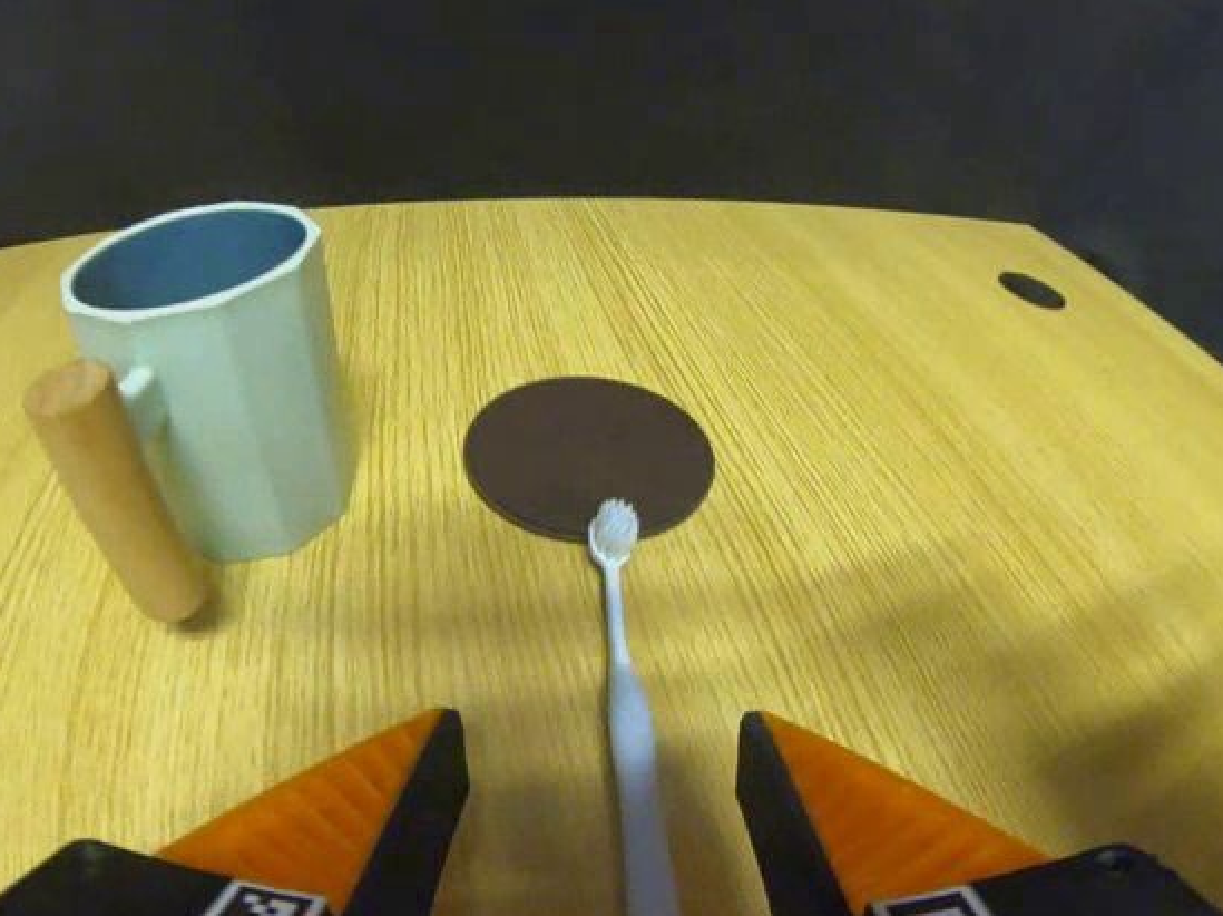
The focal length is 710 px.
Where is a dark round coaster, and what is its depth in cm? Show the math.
Pixel: (580, 437)
Endpoints: (464, 459), (711, 459)
Size in pixels = 711 − 464 = 247 px
Real size ≈ 9.5 cm
Depth = focal length × real size / size in pixels = 710 × 9.5 / 247 = 27.3 cm
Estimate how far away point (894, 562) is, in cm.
23.7
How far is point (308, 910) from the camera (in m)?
0.065
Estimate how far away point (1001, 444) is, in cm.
30.0
